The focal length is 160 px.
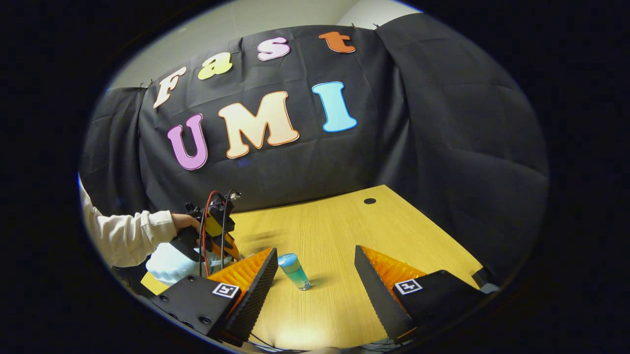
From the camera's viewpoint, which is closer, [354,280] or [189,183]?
[354,280]

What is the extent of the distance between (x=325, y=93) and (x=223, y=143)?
1.910ft

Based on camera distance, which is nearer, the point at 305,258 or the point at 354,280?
the point at 354,280

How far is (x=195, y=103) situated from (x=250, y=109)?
0.395 m

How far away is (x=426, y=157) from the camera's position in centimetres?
67.5

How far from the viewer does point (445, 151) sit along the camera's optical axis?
0.550 metres

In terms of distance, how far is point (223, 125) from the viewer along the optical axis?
66.5cm

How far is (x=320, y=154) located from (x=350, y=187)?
23.8 cm

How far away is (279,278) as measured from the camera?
345 mm

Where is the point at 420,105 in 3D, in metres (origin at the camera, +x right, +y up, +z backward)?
(0.558, 0.456, -0.592)

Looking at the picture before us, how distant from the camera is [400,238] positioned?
38.8 cm

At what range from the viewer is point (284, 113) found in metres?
0.680

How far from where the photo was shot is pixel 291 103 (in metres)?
0.670

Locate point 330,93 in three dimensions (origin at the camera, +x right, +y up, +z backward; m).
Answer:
(0.080, 0.497, -0.655)

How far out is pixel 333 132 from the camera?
0.706 metres

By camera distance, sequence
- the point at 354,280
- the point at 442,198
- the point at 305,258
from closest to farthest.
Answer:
the point at 354,280 < the point at 305,258 < the point at 442,198

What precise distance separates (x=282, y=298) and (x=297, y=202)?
55.4 centimetres

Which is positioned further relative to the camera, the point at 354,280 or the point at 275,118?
the point at 275,118

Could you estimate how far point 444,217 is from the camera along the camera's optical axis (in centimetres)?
61.6

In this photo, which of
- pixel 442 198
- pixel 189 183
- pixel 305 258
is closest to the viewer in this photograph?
pixel 305 258

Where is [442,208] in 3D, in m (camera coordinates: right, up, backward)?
(0.691, -0.160, -0.628)

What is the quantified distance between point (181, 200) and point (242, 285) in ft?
3.466

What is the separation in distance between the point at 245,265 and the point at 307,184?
0.664 m
